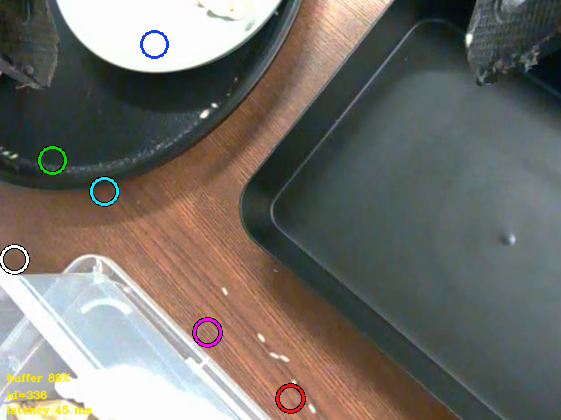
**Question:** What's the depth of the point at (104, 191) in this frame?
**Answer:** 30.8 cm

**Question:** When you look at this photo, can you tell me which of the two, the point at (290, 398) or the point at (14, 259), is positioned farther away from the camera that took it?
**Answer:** the point at (14, 259)

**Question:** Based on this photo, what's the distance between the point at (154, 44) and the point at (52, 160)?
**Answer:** 11.7 cm

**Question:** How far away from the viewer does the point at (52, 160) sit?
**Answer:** 31.2 cm

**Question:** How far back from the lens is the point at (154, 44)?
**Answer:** 29.2 cm

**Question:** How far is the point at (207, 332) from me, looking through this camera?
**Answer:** 28.8 cm

